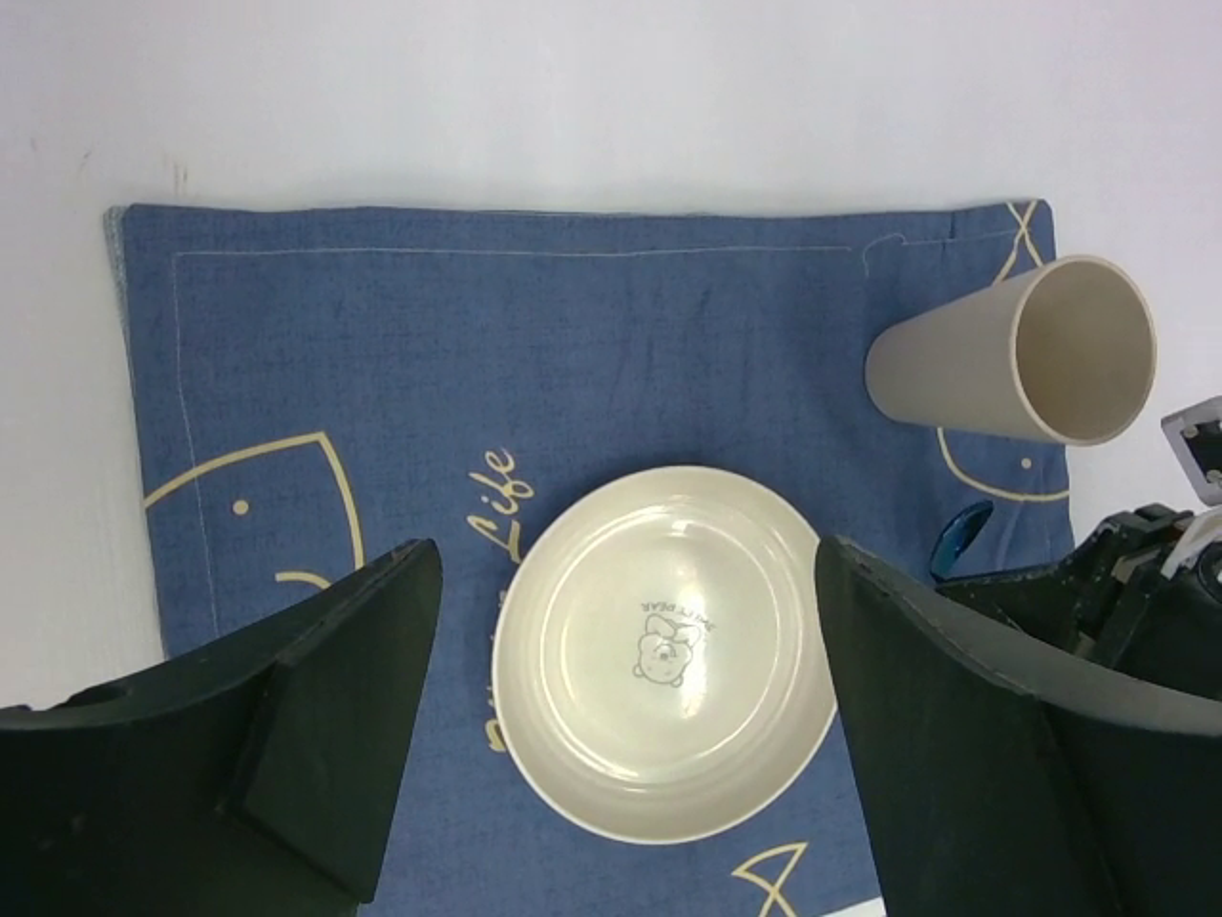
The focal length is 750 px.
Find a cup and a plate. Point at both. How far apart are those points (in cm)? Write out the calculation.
Cup: pixel (1045, 358), depth ≈ 39.8 cm
Plate: pixel (663, 696), depth ≈ 41.1 cm
Gap in the image plane ≈ 27.6 cm
Depth gap = 41.1 - 39.8 = 1.3 cm
Distance = √(gap in the image plane² + depth gap²) = √(27.6² + 1.3²) = 27.6 cm
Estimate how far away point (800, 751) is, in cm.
41.4
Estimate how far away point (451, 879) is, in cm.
38.1
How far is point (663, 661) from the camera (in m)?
0.41
